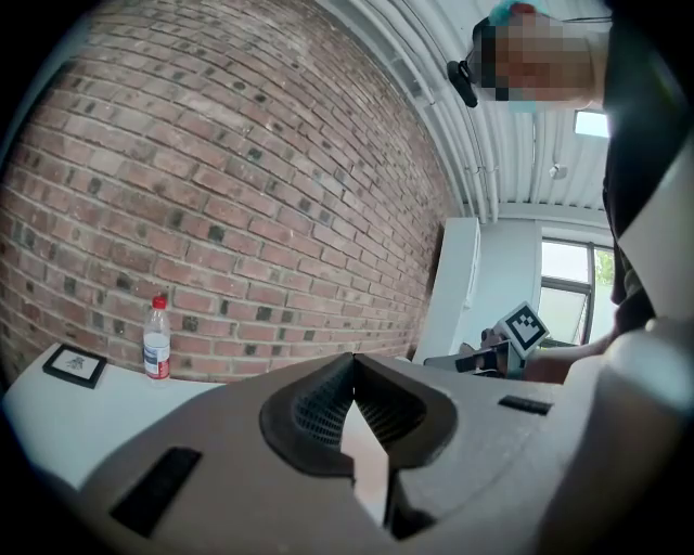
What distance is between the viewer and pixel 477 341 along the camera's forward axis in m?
1.644

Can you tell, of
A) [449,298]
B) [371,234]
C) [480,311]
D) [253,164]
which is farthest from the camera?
[480,311]

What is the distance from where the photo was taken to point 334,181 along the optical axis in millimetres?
537

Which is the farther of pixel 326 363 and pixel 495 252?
pixel 495 252

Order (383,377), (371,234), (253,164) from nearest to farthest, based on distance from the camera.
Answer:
(383,377) → (253,164) → (371,234)

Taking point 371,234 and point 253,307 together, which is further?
point 371,234

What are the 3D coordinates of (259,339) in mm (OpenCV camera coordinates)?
(-269, 195, 441)

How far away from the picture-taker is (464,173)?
1337 millimetres

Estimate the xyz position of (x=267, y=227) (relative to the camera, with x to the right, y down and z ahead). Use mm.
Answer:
(-225, -135, 417)

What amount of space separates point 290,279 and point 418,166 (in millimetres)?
1087

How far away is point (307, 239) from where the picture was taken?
0.508m

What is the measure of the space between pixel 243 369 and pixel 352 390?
1.618 ft

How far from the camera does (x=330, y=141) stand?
1.614 ft

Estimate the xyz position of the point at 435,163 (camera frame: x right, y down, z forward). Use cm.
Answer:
(74.5, -96.9, 114.7)

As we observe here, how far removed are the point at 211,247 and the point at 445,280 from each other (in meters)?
1.344

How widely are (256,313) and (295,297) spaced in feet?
0.427

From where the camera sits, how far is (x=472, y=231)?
1.075 meters

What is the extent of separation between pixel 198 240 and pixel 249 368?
0.395 m

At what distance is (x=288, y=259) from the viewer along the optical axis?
477 mm

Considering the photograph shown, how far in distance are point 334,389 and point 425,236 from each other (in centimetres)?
122.6

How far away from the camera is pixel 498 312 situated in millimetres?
1598

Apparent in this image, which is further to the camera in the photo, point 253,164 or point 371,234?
point 371,234

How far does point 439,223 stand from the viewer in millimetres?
1303
